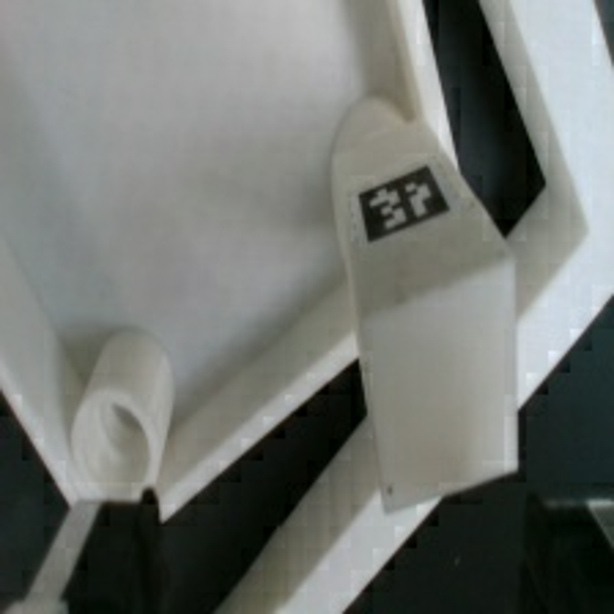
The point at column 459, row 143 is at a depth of 17.5 cm.
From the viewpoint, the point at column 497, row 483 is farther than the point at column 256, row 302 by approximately 3.7 cm.
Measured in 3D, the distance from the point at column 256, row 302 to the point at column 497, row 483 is 13.5 cm.
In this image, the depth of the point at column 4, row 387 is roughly 16.0 cm.
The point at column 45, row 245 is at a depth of 17.5 cm.
